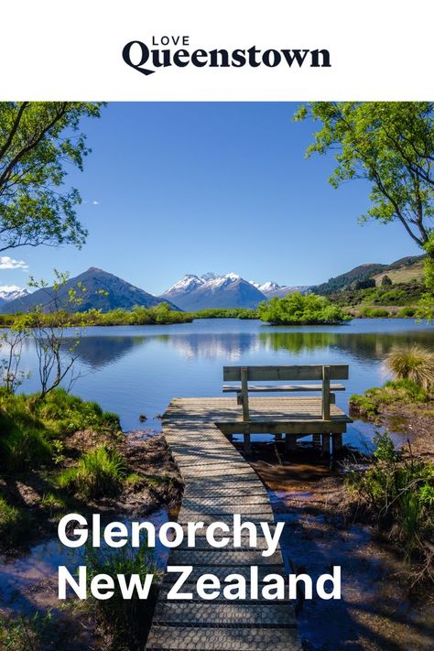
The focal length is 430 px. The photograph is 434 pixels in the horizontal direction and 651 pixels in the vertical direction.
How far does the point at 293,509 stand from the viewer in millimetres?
8227

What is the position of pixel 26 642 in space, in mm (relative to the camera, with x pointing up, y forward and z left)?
(-3437, 4637, 2071)

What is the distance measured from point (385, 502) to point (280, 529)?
2.65 metres

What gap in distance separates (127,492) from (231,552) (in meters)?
3.67

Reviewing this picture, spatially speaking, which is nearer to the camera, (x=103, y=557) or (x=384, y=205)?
(x=103, y=557)

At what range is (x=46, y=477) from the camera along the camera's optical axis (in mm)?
9055

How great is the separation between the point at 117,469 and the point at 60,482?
127 centimetres

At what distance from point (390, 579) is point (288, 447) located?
7.10 m

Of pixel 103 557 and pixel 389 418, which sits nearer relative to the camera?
pixel 103 557

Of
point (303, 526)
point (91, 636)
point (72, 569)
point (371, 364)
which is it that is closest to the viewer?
point (91, 636)

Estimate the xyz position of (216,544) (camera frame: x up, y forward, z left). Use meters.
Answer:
(-3.02, 5.90, 0.01)

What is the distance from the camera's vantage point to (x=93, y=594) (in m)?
4.95

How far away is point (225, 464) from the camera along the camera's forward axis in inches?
359

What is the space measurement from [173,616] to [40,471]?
5957 millimetres

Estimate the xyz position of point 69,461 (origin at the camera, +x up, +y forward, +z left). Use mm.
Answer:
(-3262, 10289, 3560)

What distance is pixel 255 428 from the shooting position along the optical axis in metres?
12.4

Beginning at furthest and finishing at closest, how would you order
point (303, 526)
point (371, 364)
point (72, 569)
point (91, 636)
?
1. point (371, 364)
2. point (303, 526)
3. point (72, 569)
4. point (91, 636)

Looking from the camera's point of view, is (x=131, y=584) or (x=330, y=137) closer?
(x=131, y=584)

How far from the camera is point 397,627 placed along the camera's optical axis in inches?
195

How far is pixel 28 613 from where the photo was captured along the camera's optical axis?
5.32 meters

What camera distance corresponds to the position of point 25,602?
5520mm

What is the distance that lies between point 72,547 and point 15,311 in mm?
11839

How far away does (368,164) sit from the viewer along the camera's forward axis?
14.8 m
